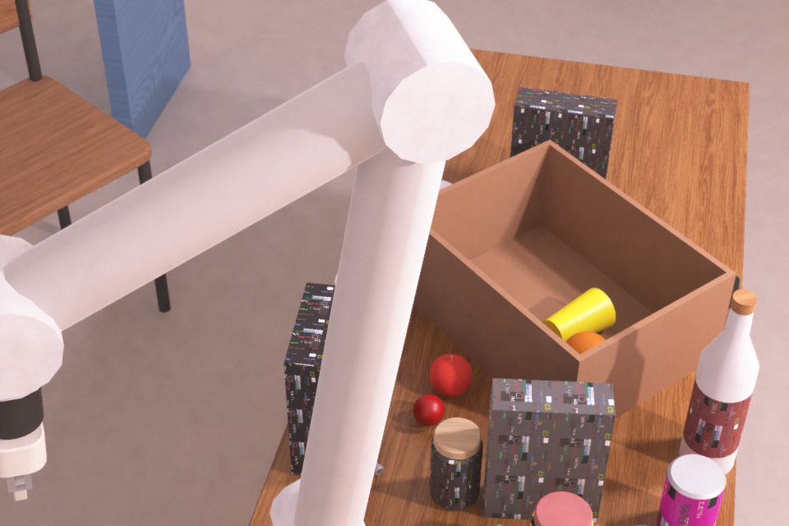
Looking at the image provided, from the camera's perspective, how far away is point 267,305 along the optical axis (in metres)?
3.097

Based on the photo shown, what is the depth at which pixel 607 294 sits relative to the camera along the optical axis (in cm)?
210.0

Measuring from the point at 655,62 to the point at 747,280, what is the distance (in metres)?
0.966

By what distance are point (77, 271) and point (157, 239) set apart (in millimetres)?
78

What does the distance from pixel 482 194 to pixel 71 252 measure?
99.6cm

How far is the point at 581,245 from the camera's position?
2.156 meters

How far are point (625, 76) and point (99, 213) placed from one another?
1.585 meters

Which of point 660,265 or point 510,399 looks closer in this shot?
point 510,399

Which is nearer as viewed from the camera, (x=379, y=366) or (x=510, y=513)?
(x=379, y=366)

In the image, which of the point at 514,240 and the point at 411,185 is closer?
the point at 411,185

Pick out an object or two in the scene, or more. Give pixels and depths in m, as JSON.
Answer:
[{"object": "can", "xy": [691, 492], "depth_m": 1.664}, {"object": "bottle", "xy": [723, 388], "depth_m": 1.711}]

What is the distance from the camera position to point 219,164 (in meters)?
1.174

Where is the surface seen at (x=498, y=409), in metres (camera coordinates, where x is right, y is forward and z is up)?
(0.128, 1.631, -0.180)

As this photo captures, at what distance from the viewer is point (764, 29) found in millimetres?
4041

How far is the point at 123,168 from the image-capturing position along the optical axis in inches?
108.13

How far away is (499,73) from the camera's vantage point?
8.481 ft

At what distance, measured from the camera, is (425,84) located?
1.126 meters

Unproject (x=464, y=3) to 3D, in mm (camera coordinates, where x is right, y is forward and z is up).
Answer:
(219, 4145, 810)
